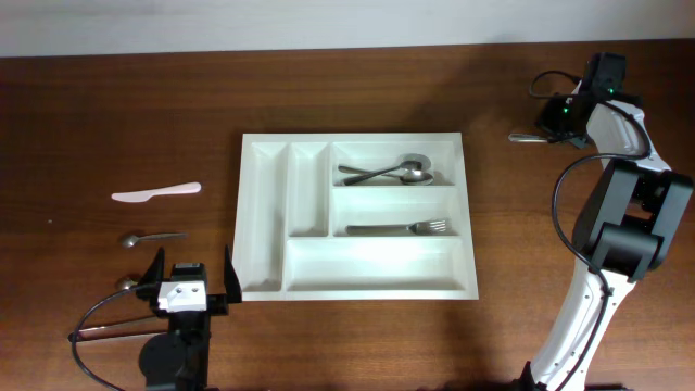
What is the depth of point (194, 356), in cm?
63.0
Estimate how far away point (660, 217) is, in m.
0.58
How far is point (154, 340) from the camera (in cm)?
60.4
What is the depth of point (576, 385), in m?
0.67
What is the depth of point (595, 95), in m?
0.75
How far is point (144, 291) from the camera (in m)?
0.69
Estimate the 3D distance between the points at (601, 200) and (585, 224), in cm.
4.1
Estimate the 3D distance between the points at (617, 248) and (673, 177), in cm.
10.3
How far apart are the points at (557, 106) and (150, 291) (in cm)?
76.8
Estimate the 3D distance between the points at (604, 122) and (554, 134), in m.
0.23
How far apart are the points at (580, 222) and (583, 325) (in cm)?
13.3
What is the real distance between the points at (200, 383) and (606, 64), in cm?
78.4
